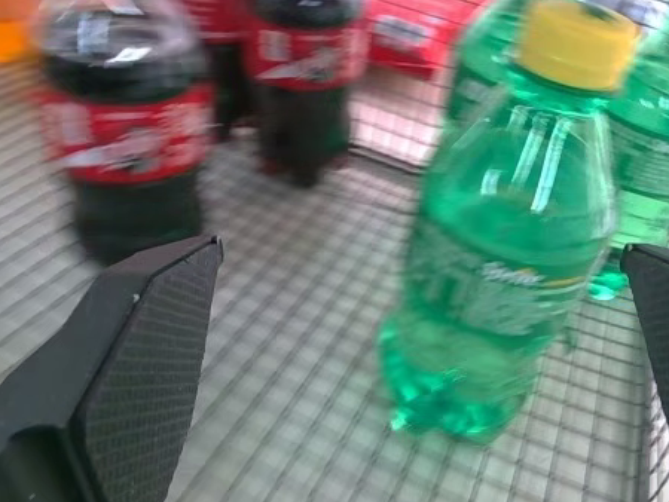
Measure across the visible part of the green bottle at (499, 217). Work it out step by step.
Physical size ≈ 5.7 cm
Edges: (420, 196), (607, 247)
Size in the image = √((607 - 420)² + (247 - 196)²) = 194 px
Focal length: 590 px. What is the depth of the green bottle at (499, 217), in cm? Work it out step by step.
Distance = focal length · physical size / size in the image = 590 · 5.7 / 194 = 17.3 cm
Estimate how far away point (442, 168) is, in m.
0.177
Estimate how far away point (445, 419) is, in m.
0.224
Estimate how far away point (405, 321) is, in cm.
21.0
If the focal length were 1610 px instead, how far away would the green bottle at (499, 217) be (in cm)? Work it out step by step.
Distance = focal length · physical size / size in the image = 1610 · 5.7 / 194 = 47.3 cm
